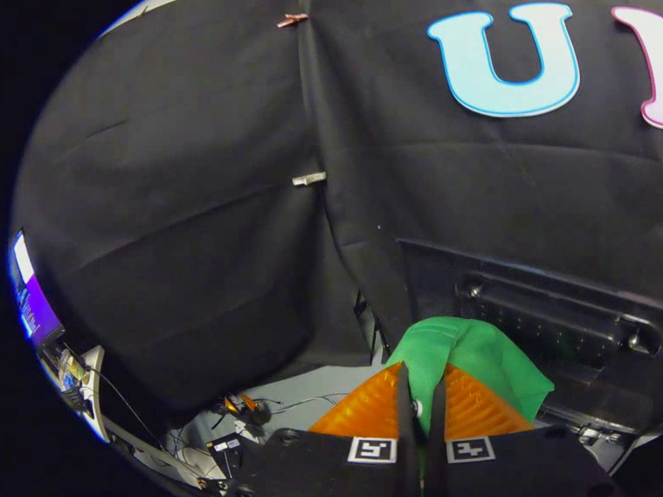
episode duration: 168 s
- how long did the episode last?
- The episode lasted 168 s.
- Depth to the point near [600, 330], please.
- 113mm
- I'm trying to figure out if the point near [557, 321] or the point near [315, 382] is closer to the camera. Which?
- the point near [557, 321]
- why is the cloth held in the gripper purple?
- The cloth in the gripper is green, not purple.
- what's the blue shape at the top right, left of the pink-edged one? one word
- letter
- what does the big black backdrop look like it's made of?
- black fabric
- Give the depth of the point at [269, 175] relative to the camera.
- 863mm
